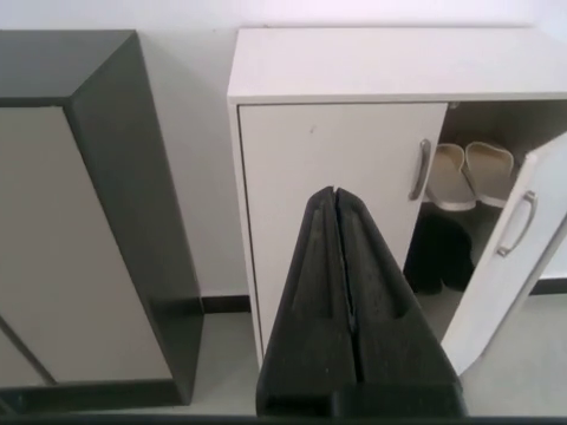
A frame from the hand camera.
How far back from the lens is the dark slippers at (441, 247) (mm)? No need to be exact. Digits only.

810

Give me the range from the camera to point (84, 281). Measure in mm. No need to be exact. Digits only.

630

How much distance separates the camera from point (70, 249) (mm)? No need to be exact. Digits only.

583

Could you estimate how far point (39, 74) is from the camera (mm)? No need to be exact. Digits only.

494

